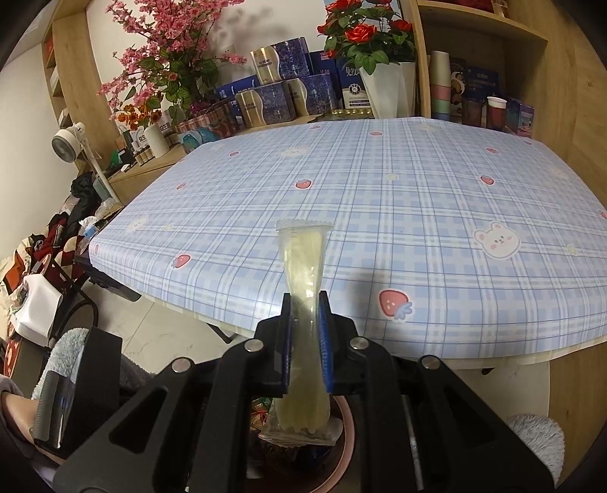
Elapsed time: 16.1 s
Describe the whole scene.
A black two-jaw gripper holds a clear plastic package with pale contents above an open bin. Behind it is a table with a patterned cover, and beyond that are flowers, stacked blue boxes and wooden shelving. Assorted belongings are piled up on the left side.

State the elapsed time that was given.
The elapsed time is 16.1 s.

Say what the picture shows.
The picture shows a black gripper holding a clear plastic package in front of a covered table, with flowers and boxes in the background.

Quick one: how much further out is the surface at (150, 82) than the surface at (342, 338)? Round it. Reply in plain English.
Roughly 52 centimetres farther from the camera.

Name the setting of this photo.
It is an indoor room with a covered table and wooden shelves.

